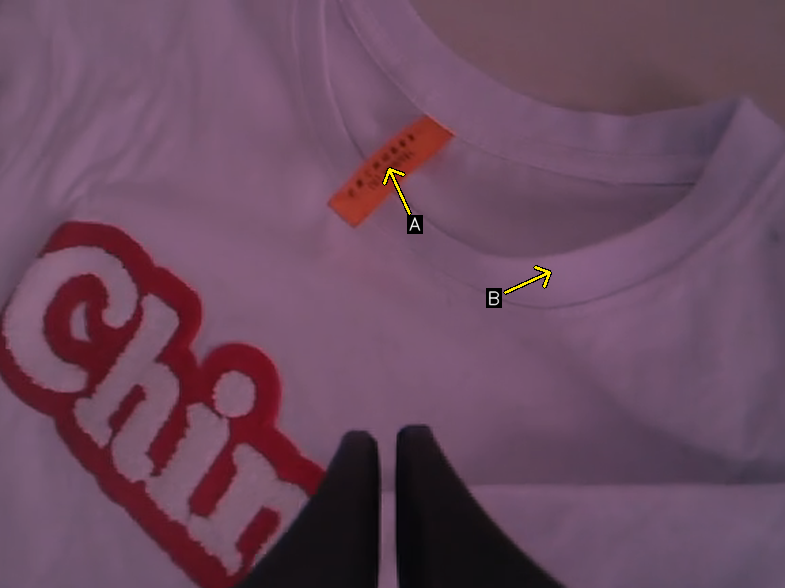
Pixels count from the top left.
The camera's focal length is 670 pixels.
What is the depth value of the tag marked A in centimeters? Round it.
24 cm.
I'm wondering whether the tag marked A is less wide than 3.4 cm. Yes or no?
Yes.
